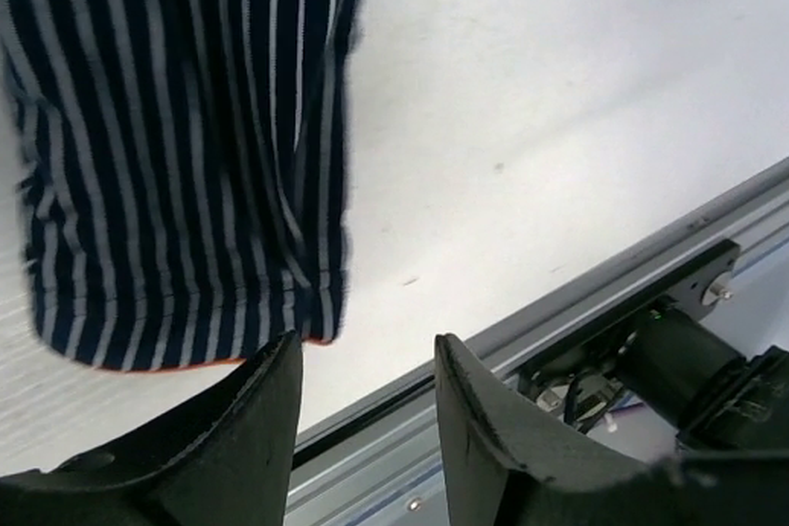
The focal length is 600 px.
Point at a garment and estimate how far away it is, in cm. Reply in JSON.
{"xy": [174, 34], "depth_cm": 14.0}
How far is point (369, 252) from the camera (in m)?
0.223
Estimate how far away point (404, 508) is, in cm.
35.9
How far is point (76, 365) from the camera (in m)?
0.179
